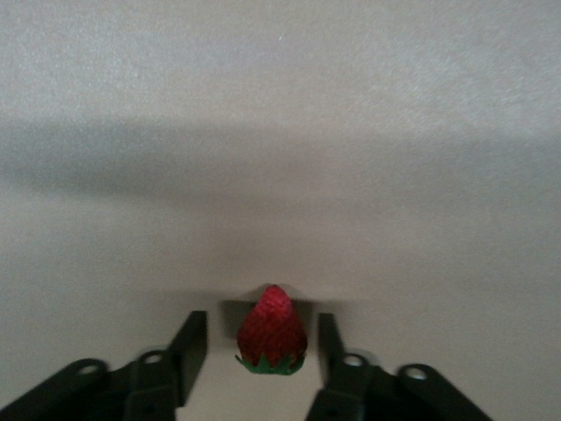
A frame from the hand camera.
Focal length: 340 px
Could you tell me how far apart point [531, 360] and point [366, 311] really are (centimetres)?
It's about 8.4 centimetres.
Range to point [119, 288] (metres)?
I'd say 0.162 metres.
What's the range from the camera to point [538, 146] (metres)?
0.136 metres.
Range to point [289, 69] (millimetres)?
About 132 millimetres from the camera.
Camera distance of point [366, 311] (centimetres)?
That's 15.9 centimetres.
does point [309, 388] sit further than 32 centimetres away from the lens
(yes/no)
no
